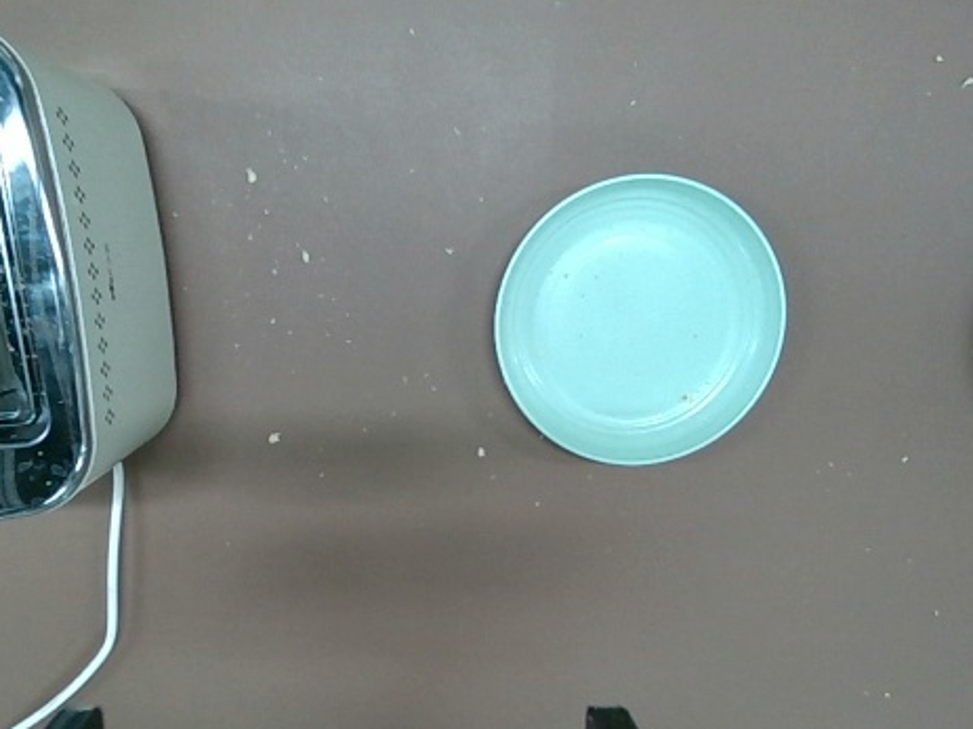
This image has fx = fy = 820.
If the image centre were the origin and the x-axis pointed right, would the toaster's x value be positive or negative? negative
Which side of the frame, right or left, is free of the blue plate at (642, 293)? left
